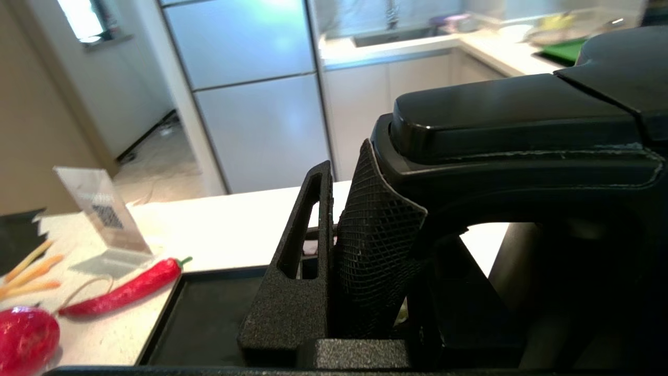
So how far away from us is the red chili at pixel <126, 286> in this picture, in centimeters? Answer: I'd estimate 44.5 centimeters.
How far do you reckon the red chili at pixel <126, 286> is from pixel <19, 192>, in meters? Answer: It's about 2.259 meters.
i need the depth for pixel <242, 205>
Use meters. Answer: Depth: 0.627 meters.
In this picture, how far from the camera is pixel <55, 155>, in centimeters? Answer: Somewhere near 228.7 centimeters.
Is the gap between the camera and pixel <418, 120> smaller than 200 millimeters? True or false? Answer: True
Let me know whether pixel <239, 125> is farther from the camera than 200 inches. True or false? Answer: False
